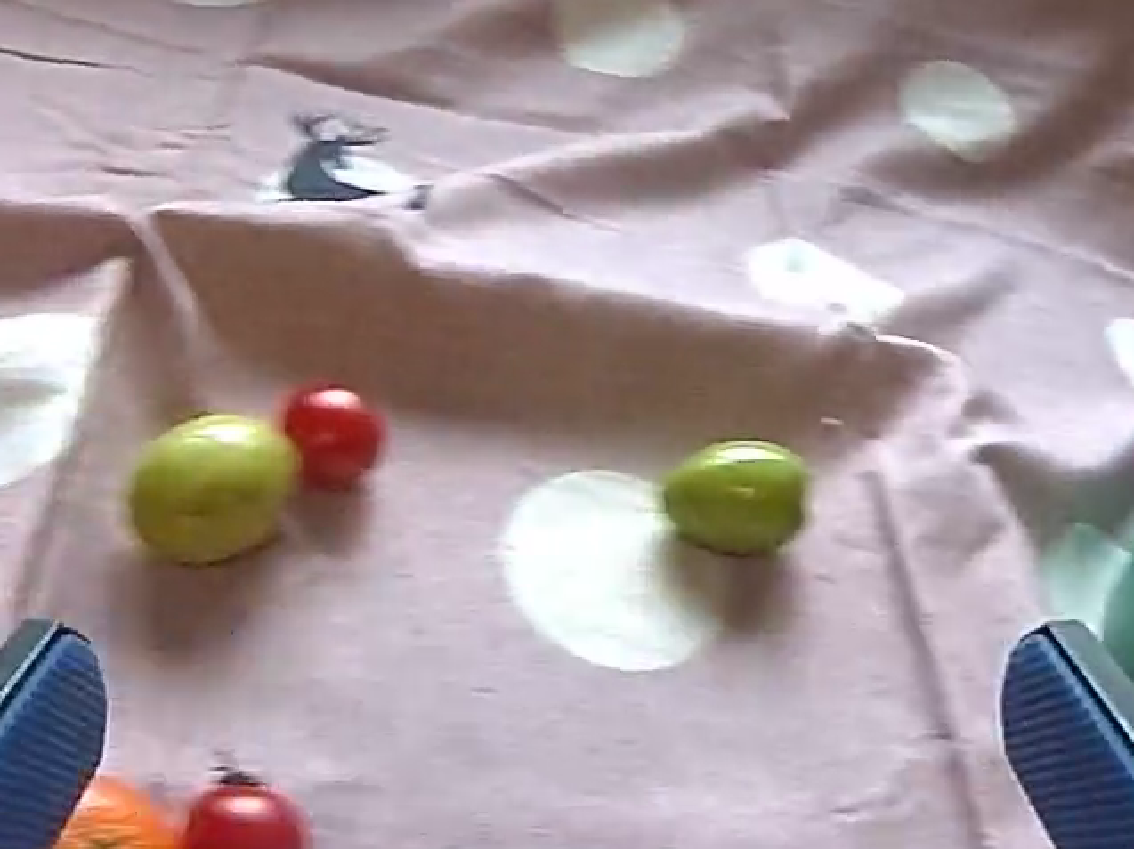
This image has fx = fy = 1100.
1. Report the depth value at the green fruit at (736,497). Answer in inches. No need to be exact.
12 in, roughly.
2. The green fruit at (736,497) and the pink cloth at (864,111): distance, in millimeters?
My estimate is 300 mm.
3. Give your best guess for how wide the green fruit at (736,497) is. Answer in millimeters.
Maybe 42 mm.
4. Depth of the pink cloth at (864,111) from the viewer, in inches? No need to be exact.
It's 21 in away.
